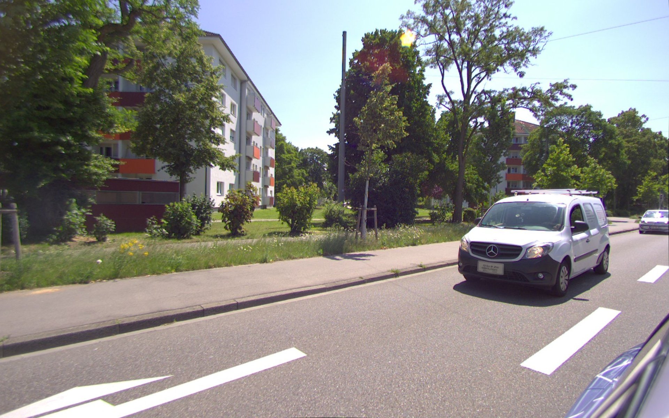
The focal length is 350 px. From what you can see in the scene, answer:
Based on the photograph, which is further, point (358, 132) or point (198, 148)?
point (198, 148)

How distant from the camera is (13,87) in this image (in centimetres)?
571

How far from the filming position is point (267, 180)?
157ft

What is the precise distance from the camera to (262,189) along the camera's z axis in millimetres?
47572

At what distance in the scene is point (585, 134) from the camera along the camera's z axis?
138 feet

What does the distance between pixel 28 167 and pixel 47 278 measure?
6.05 m

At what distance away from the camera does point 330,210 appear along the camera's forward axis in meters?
16.4

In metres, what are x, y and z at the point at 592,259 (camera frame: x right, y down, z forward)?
(5.30, 1.06, 6.99)

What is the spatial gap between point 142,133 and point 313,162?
59017 mm

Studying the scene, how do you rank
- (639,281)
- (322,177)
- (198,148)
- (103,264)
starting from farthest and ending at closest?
(322,177) > (198,148) > (639,281) > (103,264)

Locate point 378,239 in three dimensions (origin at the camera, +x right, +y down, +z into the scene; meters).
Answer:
(1.61, 1.08, 11.42)

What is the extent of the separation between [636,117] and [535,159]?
101 feet

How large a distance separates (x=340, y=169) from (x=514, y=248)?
17.1 m

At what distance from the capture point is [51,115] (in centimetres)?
1001

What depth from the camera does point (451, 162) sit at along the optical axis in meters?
28.3

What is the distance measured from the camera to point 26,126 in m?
9.51

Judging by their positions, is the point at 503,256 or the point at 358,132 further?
the point at 358,132

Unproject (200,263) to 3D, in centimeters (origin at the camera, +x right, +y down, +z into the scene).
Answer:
(-275, 119, 735)

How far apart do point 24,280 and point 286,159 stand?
65.0 metres

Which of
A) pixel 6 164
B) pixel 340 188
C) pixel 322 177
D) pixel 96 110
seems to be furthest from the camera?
pixel 322 177

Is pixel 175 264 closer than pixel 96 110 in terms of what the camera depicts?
Yes

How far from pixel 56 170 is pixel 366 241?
9.53 metres

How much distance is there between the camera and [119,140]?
2861 centimetres
